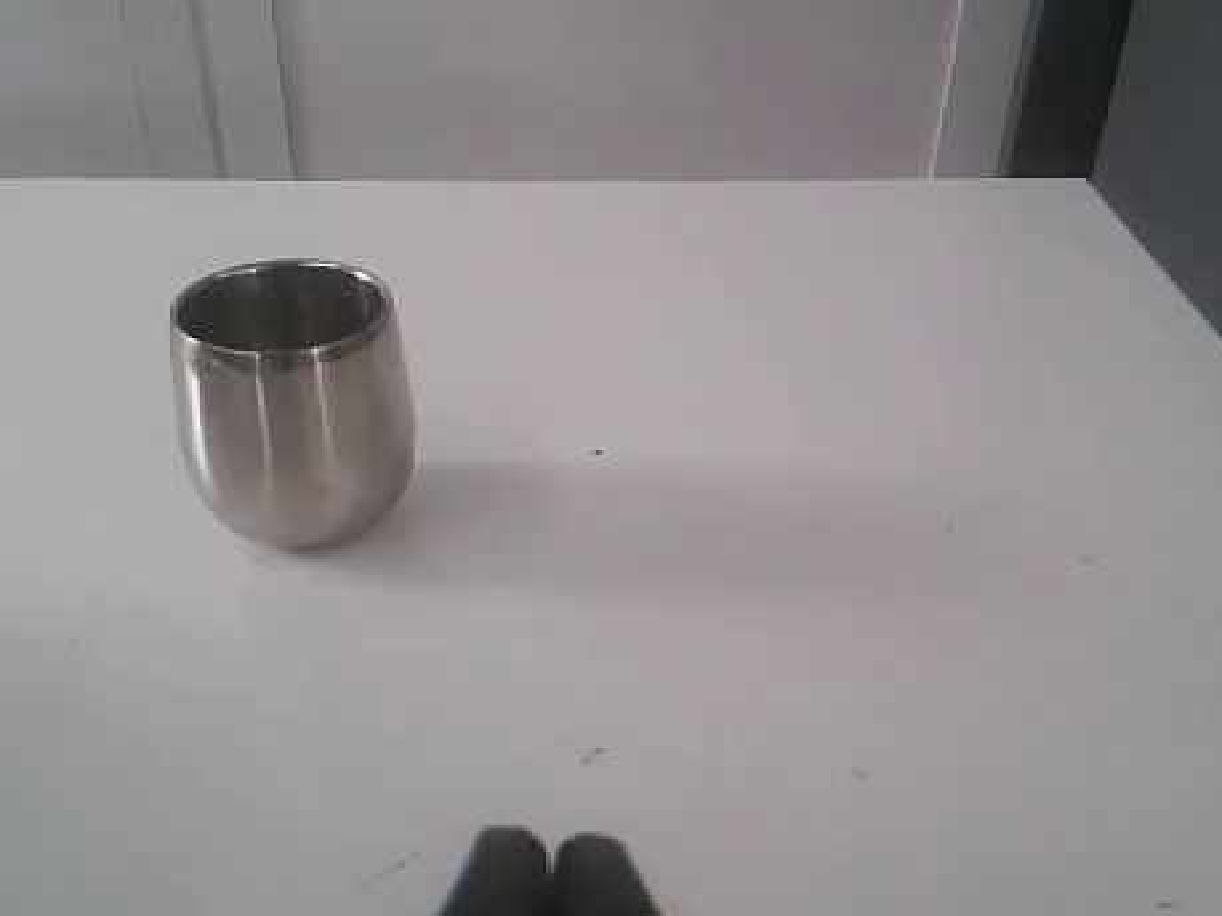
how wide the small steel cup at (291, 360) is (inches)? 2.8 in
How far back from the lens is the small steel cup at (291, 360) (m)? 0.387 m
